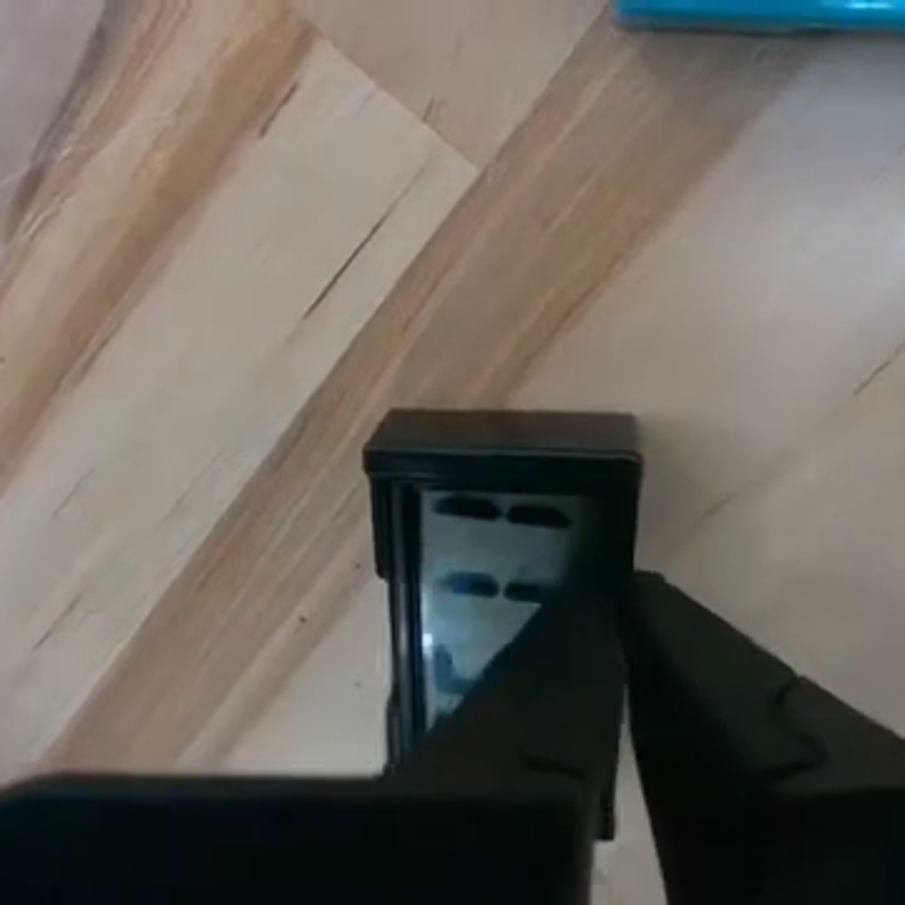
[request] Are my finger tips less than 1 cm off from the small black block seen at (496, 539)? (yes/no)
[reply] No.
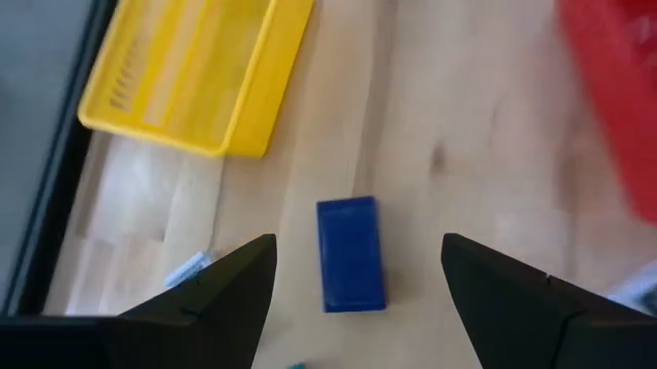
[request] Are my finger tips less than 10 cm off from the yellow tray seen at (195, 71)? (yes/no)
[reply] No.
